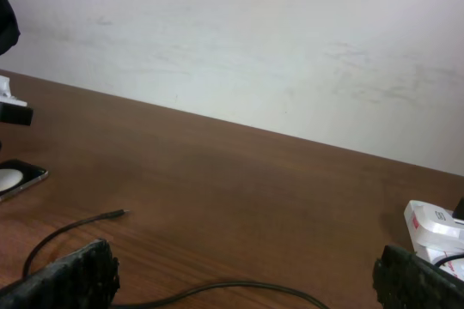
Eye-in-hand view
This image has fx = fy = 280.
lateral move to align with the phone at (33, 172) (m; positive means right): -0.306
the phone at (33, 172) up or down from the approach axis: down
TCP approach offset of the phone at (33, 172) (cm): 27.0
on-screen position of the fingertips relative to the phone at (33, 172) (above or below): below
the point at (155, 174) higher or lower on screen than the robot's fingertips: higher
